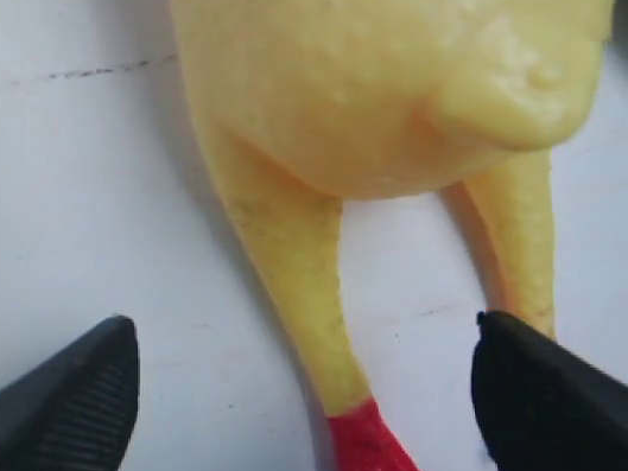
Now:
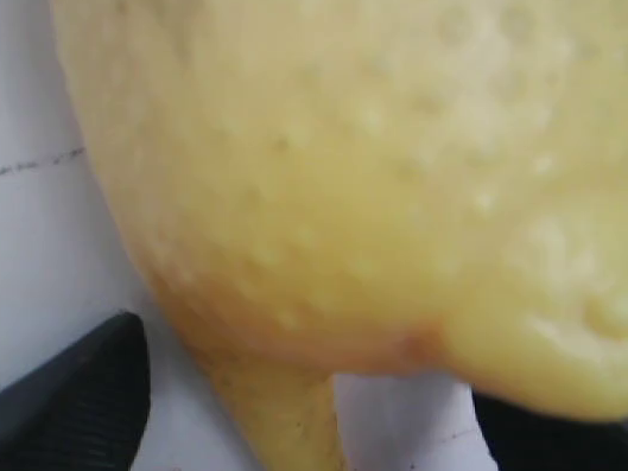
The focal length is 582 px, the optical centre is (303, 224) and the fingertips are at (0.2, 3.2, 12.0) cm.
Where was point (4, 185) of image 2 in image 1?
[89, 85]
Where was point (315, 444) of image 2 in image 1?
[323, 292]
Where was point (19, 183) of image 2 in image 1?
[103, 84]
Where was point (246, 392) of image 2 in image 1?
[274, 241]
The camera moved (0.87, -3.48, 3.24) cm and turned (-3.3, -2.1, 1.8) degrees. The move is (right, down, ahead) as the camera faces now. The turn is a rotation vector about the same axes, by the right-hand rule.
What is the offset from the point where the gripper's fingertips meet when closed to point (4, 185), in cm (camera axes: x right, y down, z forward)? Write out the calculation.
Same point in image 1: (89, 85)
Lens distortion: small
Without the rotation = (89, 85) rotated by (3.3, 2.1, -1.8) degrees = (105, 58)
Shift in y = 58 - 185 = -127 px
Pixels from centre = 58 - 224 = -166 px
Depth = (focal length * move down - pixels from centre * move ahead) / shift = (582 * (-3.48) - (-166) * 3.24) / (-127) = (-2025.36 - (-537.84)) / (-127) = -1487.52 / (-127) = 11.7 cm
Right of the camera = (x - centre x) * depth / focal length = (4 - 303) * 11.7 / 582 = -6.0 cm
Down from the camera = (y - centre y) * depth / focal length = (185 - 224) * 11.7 / 582 = -0.8 cm
From the fingertips = (right, down, depth) - fingertips = (-6.0, -0.8, 11.7) - (0.2, 3.2, 12.0) = (-6.2, -4.0, -0.3) cm
Would closing now pinch that exact spot? no
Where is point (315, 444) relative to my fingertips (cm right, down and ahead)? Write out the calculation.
Same point in image 1: (323, 292)
Lens distortion: small
Without the rotation = (323, 292) rotated by (3.3, 2.1, -1.8) degrees = (346, 257)
Shift in y = 257 - 444 = -187 px
Pixels from centre = 257 - 224 = 33 px
Depth = (focal length * move down - pixels from centre * move ahead) / shift = (582 * (-3.48) - 33 * 3.24) / (-187) = (-2025.36 - 106.92) / (-187) = -2132.28 / (-187) = 11.4 cm
Right of the camera = (x - centre x) * depth / focal length = (315 - 303) * 11.4 / 582 = 0.2 cm
Down from the camera = (y - centre y) * depth / focal length = (444 - 224) * 11.4 / 582 = 4.3 cm
From the fingertips = (right, down, depth) - fingertips = (0.2, 4.3, 11.4) - (0.2, 3.2, 12.0) = (0.0, 1.1, -0.6) cm
Would closing now pinch that exact spot? yes
